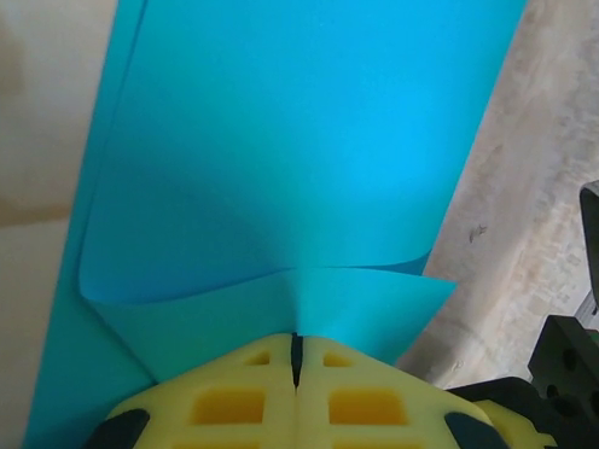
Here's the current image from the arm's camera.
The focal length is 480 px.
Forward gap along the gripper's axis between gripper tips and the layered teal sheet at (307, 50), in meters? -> 0.006
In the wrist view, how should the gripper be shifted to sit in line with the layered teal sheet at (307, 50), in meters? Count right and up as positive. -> [+0.001, +0.059]
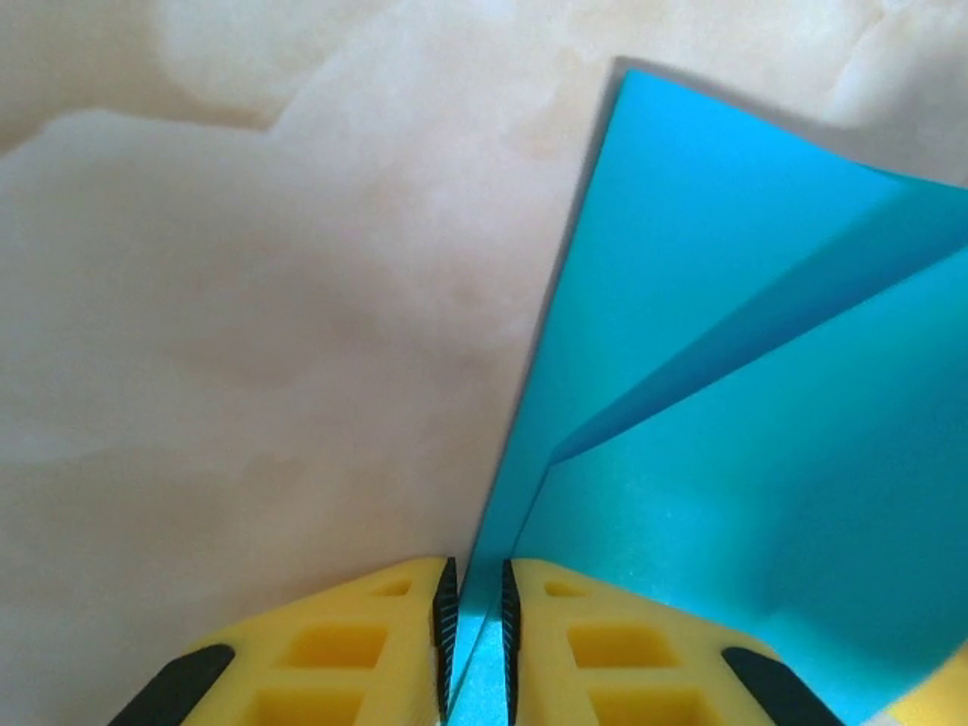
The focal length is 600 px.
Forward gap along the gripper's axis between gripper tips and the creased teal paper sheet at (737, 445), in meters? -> 0.014
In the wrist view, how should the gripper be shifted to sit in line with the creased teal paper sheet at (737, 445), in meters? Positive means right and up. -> [+0.043, +0.017]
